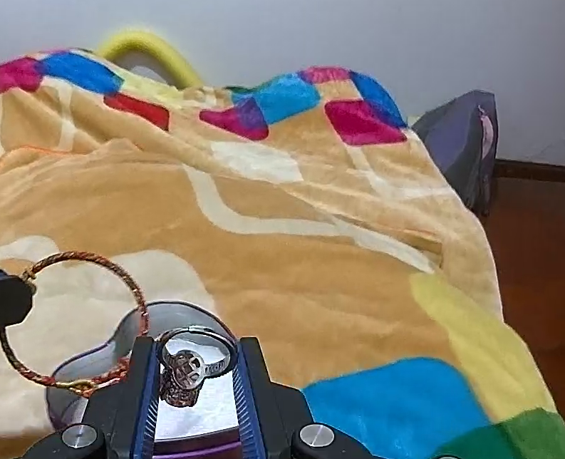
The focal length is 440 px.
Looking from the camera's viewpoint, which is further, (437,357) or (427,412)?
(437,357)

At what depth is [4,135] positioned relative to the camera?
1.739ft

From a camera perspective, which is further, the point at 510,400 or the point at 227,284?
the point at 227,284

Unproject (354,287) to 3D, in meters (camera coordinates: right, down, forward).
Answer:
(0.048, 0.038, 0.287)

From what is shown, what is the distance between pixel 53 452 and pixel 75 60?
2.505ft

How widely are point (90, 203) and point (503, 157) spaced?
1.727 metres

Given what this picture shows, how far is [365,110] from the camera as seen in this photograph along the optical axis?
0.675 metres

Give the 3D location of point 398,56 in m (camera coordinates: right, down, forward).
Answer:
(0.419, -0.582, 1.397)

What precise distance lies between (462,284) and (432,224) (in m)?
0.081

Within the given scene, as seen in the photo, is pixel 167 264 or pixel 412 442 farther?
pixel 167 264

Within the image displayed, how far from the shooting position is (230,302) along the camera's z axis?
274mm

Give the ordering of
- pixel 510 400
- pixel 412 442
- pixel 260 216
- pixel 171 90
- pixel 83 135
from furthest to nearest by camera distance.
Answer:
1. pixel 171 90
2. pixel 83 135
3. pixel 260 216
4. pixel 510 400
5. pixel 412 442

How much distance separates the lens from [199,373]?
0.121m

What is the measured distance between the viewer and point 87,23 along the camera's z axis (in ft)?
4.114

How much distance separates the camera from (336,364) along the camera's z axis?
0.235m

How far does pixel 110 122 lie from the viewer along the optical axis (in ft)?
1.802

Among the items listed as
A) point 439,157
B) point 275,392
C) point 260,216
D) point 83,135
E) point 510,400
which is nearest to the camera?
point 275,392

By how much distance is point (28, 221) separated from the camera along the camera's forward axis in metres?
0.313

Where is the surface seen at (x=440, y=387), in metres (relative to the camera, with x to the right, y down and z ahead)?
(0.091, 0.084, 0.222)

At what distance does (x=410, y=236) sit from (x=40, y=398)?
1.258 feet

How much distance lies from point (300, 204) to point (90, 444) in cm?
32.0

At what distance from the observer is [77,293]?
0.273 metres

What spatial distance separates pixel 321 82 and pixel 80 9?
100.3 centimetres
